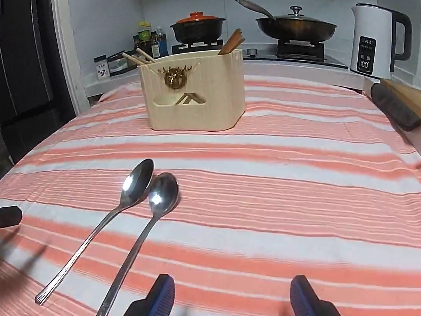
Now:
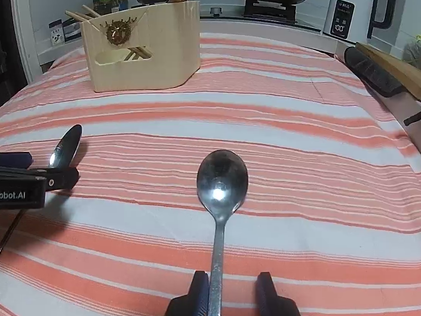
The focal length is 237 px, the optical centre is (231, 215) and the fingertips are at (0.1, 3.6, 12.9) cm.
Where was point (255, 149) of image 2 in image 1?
[299, 184]
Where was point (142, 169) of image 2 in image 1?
[209, 200]
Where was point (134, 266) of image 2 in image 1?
[207, 271]
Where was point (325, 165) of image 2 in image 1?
[355, 196]
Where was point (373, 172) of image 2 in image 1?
[395, 200]
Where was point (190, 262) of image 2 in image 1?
[251, 269]
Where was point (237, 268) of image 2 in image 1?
[287, 274]
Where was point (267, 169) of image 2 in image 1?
[309, 201]
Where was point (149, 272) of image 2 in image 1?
[219, 276]
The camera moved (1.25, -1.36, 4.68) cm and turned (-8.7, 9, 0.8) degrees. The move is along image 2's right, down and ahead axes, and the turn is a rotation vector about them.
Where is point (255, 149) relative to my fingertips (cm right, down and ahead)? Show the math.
Same point in image 1: (299, 184)
Lens distortion: small
With the camera's turn undone = (299, 184) rotated by (8.7, -9, -0.8) degrees = (261, 147)
Disparity in x = 261 - 255 = 6 px, too small to triangulate
Depth ~ 20.1 cm
Right of the camera ~ 2.1 cm
Down from the camera ~ -5.8 cm
Offset = (right, down, depth) - fingertips = (2.1, -5.8, 20.1) - (0.1, 3.6, 12.9) = (2.0, -9.4, 7.2) cm
Between the fingers? no
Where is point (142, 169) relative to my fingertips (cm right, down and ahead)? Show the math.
Same point in image 1: (209, 200)
Lens distortion: too large to triangulate
Depth ~ 18.1 cm
Right of the camera ~ -7.2 cm
Down from the camera ~ -3.7 cm
Offset = (right, down, depth) - fingertips = (-7.2, -3.7, 18.1) - (0.1, 3.6, 12.9) = (-7.3, -7.3, 5.2) cm
Between the fingers? no
